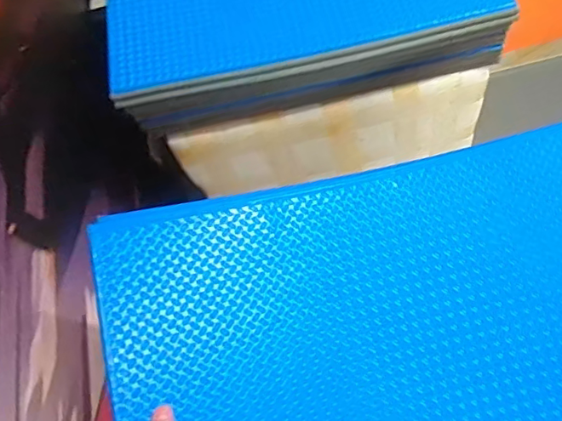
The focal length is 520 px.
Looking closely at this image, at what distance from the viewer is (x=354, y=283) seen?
0.562 meters

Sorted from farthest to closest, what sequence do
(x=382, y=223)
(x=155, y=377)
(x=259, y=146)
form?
(x=259, y=146) → (x=382, y=223) → (x=155, y=377)

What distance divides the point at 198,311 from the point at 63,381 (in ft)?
1.224

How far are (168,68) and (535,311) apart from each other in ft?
1.971

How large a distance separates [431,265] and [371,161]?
53.0 centimetres

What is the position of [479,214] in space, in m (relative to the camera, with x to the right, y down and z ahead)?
(0.220, 0.005, 0.547)

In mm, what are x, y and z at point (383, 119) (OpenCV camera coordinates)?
(199, -174, 968)

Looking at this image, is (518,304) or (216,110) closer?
(518,304)

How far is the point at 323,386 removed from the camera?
53.6 centimetres

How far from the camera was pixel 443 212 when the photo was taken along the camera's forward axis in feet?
1.830

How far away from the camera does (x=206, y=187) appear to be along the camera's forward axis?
104.8 cm

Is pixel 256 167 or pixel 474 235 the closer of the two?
pixel 474 235

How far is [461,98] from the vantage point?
93.1 centimetres

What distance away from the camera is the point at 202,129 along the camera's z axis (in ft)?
3.011

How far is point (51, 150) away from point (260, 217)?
1.756 feet

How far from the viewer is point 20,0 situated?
97.4 cm

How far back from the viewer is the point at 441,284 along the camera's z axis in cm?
55.3

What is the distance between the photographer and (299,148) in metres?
1.005

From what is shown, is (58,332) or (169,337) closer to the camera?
(169,337)

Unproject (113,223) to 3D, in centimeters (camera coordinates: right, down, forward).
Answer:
(-16.0, 1.2, 55.4)

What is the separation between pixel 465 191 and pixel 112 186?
77.9 centimetres

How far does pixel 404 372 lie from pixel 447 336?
6.0 centimetres

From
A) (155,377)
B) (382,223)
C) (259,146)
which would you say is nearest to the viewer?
(155,377)
